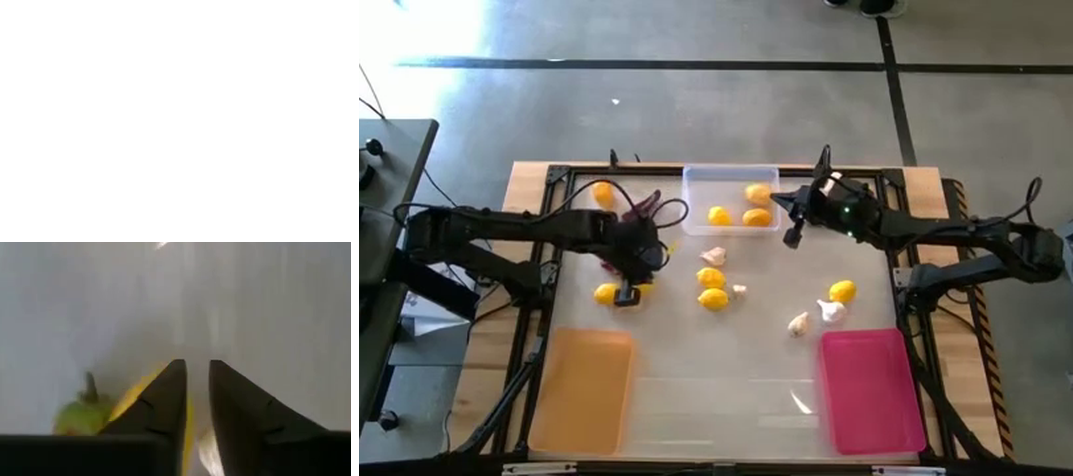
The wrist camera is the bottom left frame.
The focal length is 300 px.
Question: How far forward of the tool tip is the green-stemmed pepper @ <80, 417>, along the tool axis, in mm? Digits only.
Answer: 36

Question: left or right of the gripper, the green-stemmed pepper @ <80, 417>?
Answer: left

